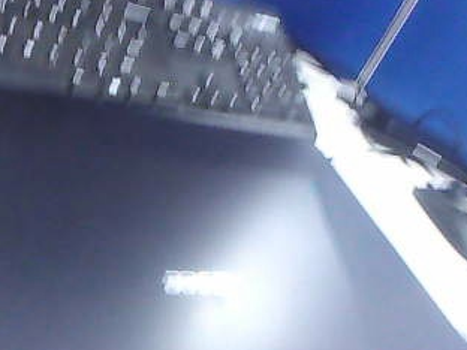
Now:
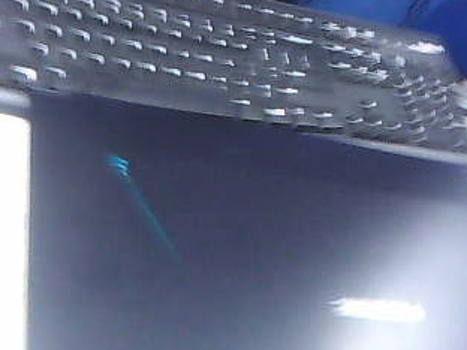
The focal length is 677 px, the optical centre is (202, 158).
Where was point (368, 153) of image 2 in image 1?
[203, 129]
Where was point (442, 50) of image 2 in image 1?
[278, 21]
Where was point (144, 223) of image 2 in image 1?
out of view
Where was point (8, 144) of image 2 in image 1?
out of view
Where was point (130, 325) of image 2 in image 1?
out of view
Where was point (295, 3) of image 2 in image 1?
out of view
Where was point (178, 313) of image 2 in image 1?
out of view
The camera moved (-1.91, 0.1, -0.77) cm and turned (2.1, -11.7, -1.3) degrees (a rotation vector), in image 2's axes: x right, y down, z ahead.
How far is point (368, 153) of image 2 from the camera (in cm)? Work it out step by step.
In image 1: (203, 129)
Lens distortion: small
With the camera's turn undone = (203, 129) rotated by (-2.1, 11.7, 1.3) degrees = (344, 155)
Shift in x = 344 − 368 = -24 px
Pixels from centre = 344 − 202 = 142 px
Depth = (focal length × move right − pixels from centre × move ahead) ÷ shift = (677 × (-1.91) − 142 × (-0.77)) ÷ (-24) = (-1293.07 − (-109.34)) ÷ (-24) = -1183.73 ÷ (-24) = 49.3 cm
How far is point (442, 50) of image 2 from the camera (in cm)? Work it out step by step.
In image 1: (278, 21)
Lens distortion: small
With the camera's turn undone = (278, 21) rotated by (-2.1, 11.7, 1.3) degrees = (425, 45)
Shift in x = 425 − 442 = -17 px
Pixels from centre = 425 − 202 = 223 px
Depth = (focal length × move right − pixels from centre × move ahead) ÷ shift = (677 × (-1.91) − 223 × (-0.77)) ÷ (-17) = (-1293.07 − (-171.71)) ÷ (-17) = -1121.36 ÷ (-17) = 66.0 cm
